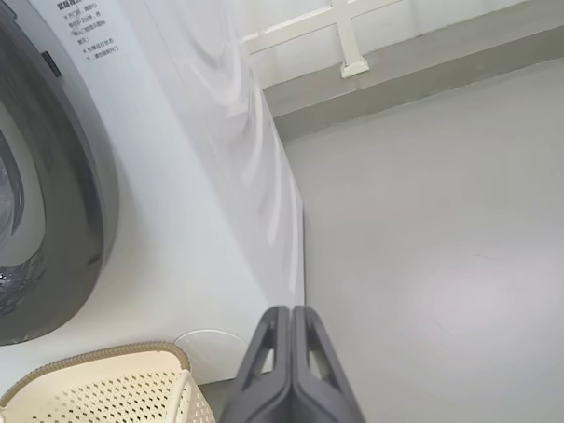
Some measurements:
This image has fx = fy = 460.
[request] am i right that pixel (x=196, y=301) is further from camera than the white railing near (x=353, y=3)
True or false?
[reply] False.
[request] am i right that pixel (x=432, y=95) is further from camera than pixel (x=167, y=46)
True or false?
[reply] True.
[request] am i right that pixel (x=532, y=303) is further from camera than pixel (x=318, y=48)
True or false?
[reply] False.
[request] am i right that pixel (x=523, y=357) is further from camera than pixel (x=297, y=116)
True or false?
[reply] False.
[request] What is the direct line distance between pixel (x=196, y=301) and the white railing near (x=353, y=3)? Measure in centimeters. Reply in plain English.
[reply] About 103.3 centimetres apart.
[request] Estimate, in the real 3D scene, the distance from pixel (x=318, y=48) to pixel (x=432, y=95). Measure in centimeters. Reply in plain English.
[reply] My estimate is 36.4 centimetres.
